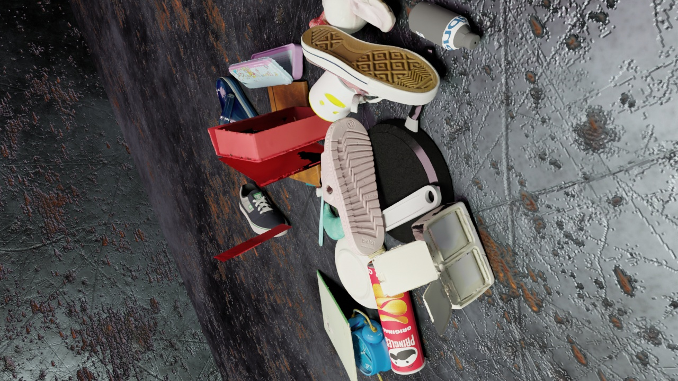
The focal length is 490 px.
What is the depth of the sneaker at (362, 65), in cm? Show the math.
Edge pixels: (301, 45), (438, 88)
Physical size across the view ~ 21.8 cm
Size in pixels = sqrt((438 - 301)**2 + (88 - 45)**2) = 144 px
Depth = focal length * physical size / size in pixels = 490 * 21.8 / 144 = 74.2 cm
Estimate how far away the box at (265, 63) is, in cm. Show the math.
Edge pixels: (230, 73), (302, 53)
Physical size across the view ~ 16.4 cm
Size in pixels = sqrt((302 - 230)**2 + (73 - 53)**2) = 75 px
Depth = focal length * physical size / size in pixels = 490 * 16.4 / 75 = 107.1 cm
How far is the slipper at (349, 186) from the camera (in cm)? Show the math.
Edge pixels: (339, 119), (360, 255)
Physical size across the view ~ 23.9 cm
Size in pixels = sqrt((360 - 339)**2 + (255 - 119)**2) = 138 px
Depth = focal length * physical size / size in pixels = 490 * 23.9 / 138 = 84.9 cm
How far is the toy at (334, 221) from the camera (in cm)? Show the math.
Edge pixels: (326, 202), (336, 240)
Physical size across the view ~ 8.4 cm
Size in pixels = sqrt((336 - 326)**2 + (240 - 202)**2) = 39 px
Depth = focal length * physical size / size in pixels = 490 * 8.4 / 39 = 105.5 cm
